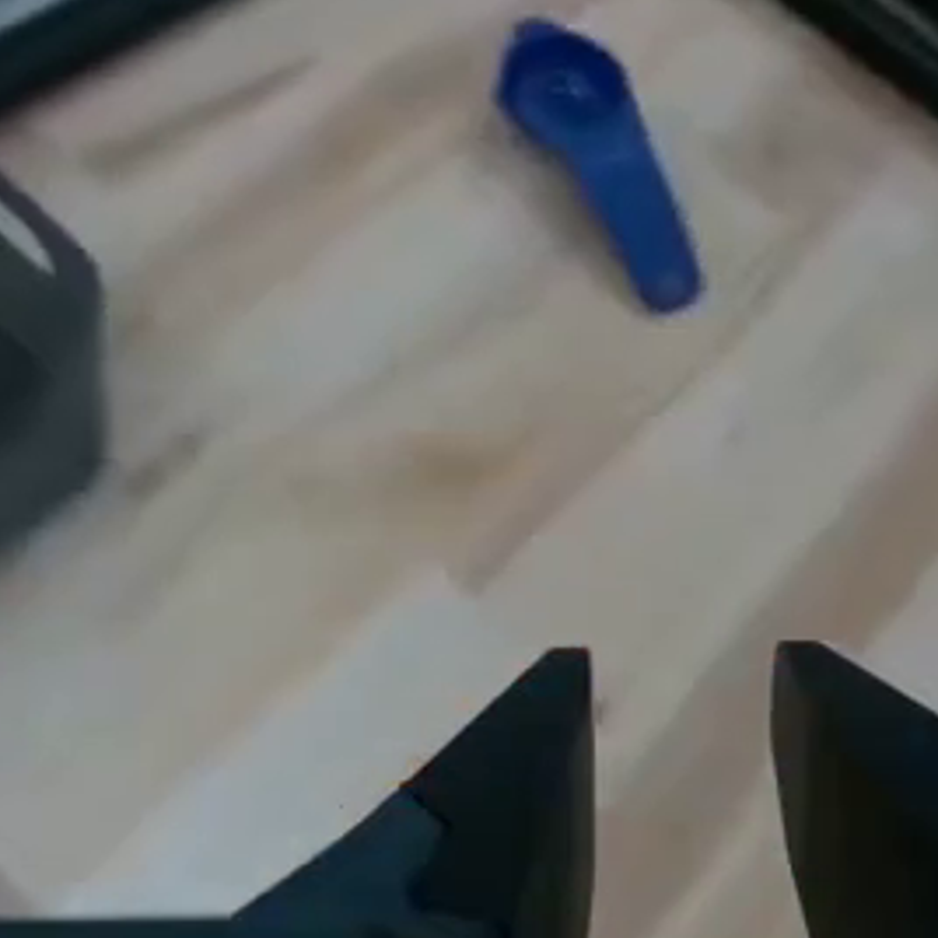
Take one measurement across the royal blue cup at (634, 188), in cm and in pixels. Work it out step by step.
Real size: about 13.3 cm
Edge pixels: (516, 25), (703, 283)
Size in the image = sqrt((703 - 516)^2 + (283 - 25)^2) = 319 px
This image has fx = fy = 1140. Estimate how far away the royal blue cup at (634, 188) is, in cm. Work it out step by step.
Distance = focal length * real size / size in the image = 1140 * 13.3 / 319 = 47.5 cm
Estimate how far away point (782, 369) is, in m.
0.46
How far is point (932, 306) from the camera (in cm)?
49.3
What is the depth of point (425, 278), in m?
0.43
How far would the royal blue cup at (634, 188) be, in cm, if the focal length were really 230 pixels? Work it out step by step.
Distance = focal length * real size / size in the image = 230 * 13.3 / 319 = 9.6 cm
